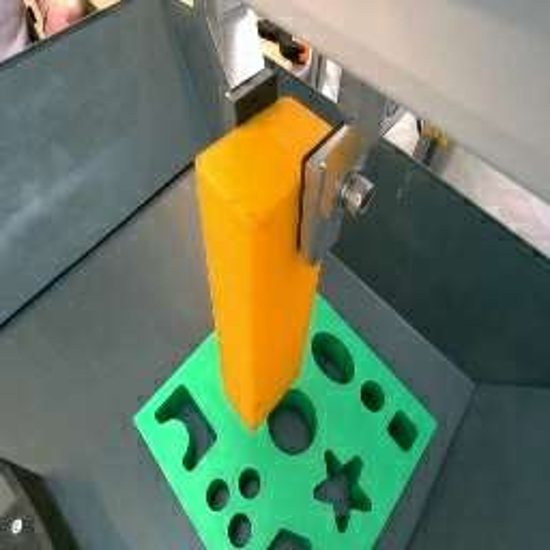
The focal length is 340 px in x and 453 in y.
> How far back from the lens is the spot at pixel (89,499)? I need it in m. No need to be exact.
It's roughly 0.36 meters from the lens.
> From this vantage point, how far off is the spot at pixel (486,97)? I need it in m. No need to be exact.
It's roughly 0.06 meters from the lens.
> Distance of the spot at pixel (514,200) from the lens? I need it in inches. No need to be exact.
I'd say 17 inches.
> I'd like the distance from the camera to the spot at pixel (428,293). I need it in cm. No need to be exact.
I'd say 43 centimeters.
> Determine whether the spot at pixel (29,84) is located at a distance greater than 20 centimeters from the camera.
Yep
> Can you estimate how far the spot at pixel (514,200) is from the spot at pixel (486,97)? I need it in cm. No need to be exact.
Just about 46 centimeters.
